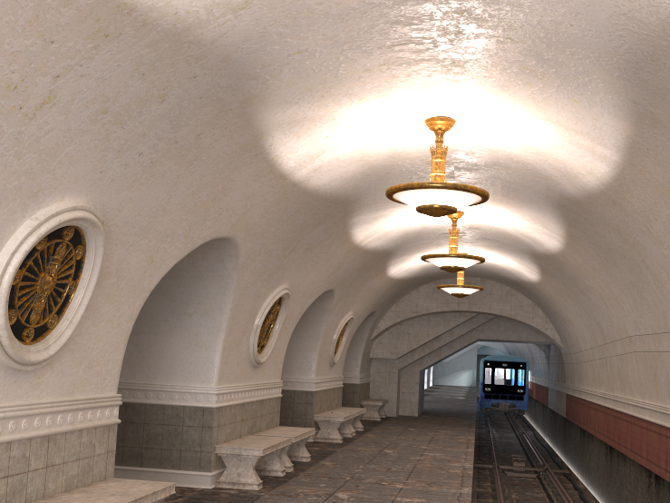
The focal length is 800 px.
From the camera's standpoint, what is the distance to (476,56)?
6208mm

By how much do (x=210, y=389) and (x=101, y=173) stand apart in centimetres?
470

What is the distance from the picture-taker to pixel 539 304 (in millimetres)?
20657

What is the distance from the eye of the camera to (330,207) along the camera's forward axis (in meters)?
10.3

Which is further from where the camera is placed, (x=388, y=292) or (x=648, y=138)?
(x=388, y=292)

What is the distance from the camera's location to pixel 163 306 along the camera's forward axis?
992 centimetres

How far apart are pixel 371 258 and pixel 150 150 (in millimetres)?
8969

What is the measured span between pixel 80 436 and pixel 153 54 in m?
3.21

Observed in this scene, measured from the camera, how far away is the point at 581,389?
1844 centimetres

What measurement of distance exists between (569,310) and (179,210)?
1163 centimetres

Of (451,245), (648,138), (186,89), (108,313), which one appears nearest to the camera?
(186,89)

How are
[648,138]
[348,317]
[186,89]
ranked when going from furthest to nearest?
[348,317], [648,138], [186,89]

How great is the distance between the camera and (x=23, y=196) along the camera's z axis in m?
5.08

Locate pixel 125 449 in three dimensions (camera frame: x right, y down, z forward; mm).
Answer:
(-2585, 2449, 9936)

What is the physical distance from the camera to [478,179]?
33.7 feet

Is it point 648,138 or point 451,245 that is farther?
point 451,245

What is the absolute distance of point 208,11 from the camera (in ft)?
16.2

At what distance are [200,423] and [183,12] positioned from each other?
6.13 m

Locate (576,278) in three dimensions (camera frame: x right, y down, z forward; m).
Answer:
(4.12, 0.46, 13.59)

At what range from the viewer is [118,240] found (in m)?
6.45

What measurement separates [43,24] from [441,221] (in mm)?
9836

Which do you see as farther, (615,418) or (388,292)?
(388,292)

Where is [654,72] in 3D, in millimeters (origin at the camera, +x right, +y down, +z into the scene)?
(2086, -1170, 5238)
